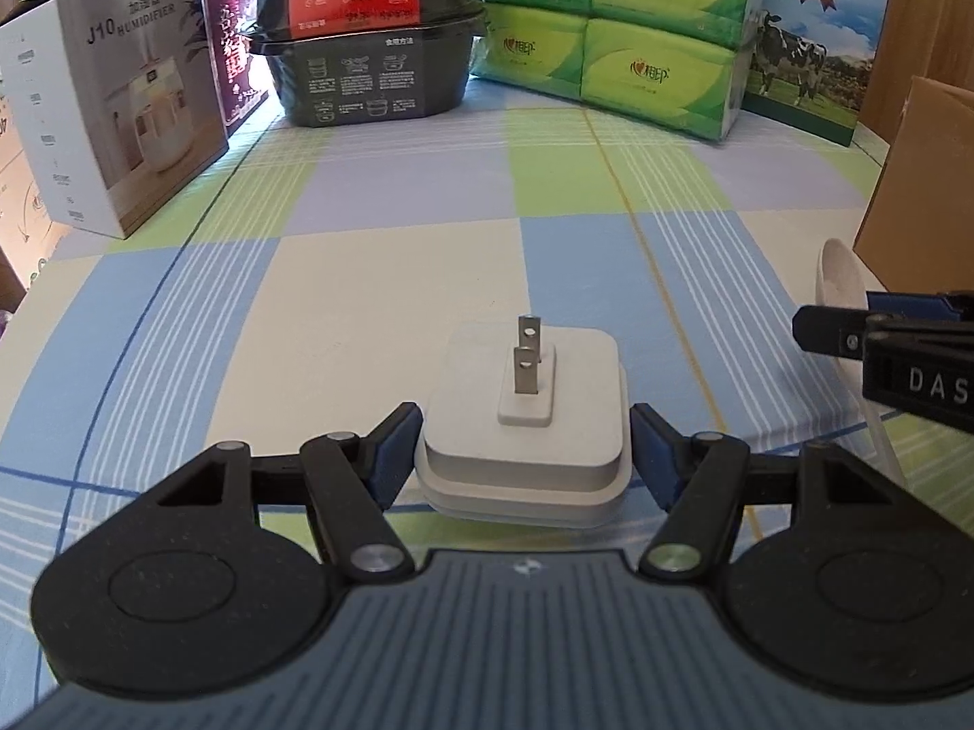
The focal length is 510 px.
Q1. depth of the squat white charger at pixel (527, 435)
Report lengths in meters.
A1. Its depth is about 0.128 meters.

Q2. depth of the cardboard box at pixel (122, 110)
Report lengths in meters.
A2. Its depth is about 0.242 meters.

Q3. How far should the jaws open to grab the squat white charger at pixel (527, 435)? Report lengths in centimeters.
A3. Roughly 5.4 centimeters.

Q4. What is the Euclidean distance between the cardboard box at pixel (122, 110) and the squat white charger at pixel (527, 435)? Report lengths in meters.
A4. About 0.333 meters apart.

